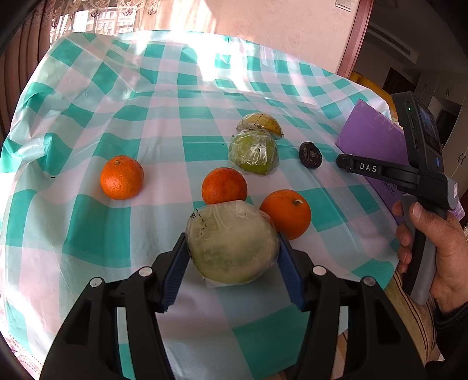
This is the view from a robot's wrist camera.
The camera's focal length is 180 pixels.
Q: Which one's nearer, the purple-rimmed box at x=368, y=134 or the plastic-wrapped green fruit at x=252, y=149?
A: The plastic-wrapped green fruit.
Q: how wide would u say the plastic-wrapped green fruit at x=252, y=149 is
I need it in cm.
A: Approx. 5.6cm.
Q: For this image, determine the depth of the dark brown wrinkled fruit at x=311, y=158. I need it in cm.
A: Approx. 22.7cm.
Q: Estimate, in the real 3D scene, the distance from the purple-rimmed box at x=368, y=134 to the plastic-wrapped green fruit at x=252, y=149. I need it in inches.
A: Approx. 9.7in.
